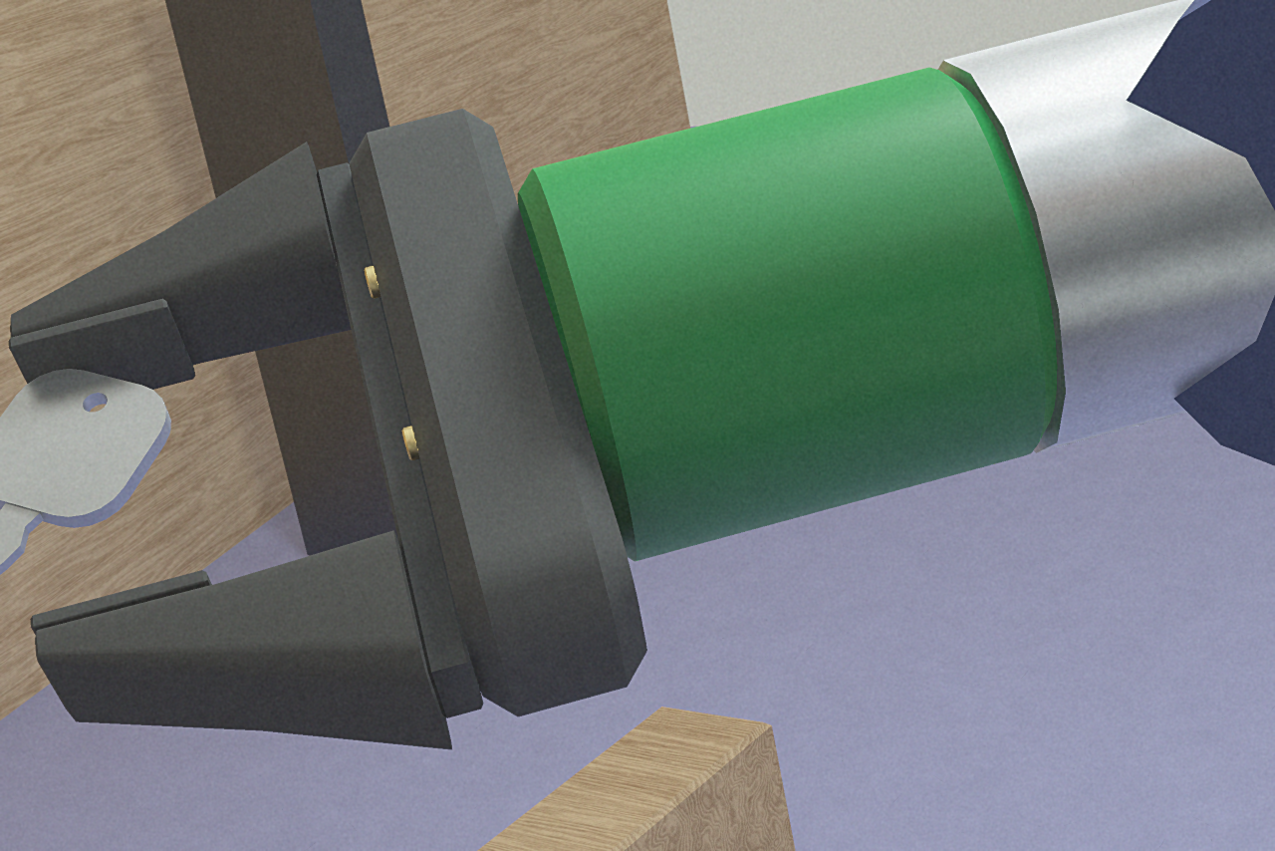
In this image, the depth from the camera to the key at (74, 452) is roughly 33 cm.
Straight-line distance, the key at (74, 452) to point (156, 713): 5 cm.
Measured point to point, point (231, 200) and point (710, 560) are 261 cm apart.
